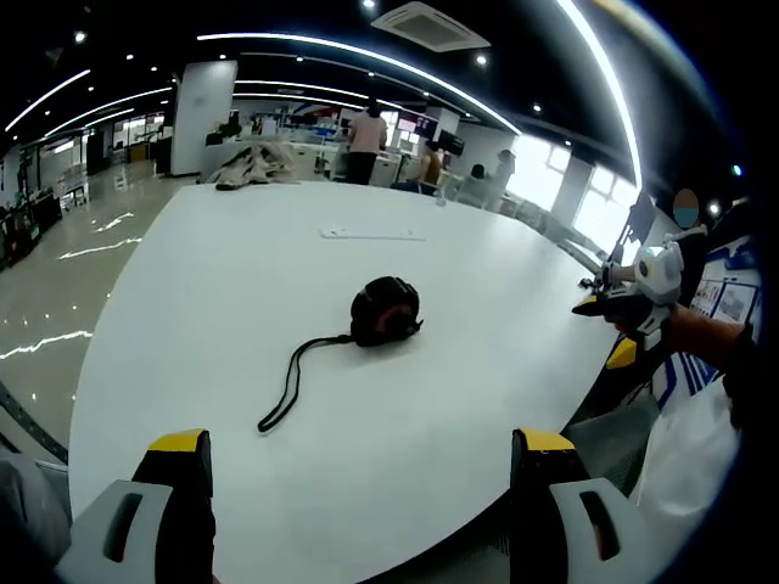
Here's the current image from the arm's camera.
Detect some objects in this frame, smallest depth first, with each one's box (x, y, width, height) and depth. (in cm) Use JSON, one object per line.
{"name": "black tape measure", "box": [258, 276, 164, 157], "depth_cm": 30.1}
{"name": "beige cloth", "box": [206, 142, 90, 48], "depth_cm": 91.3}

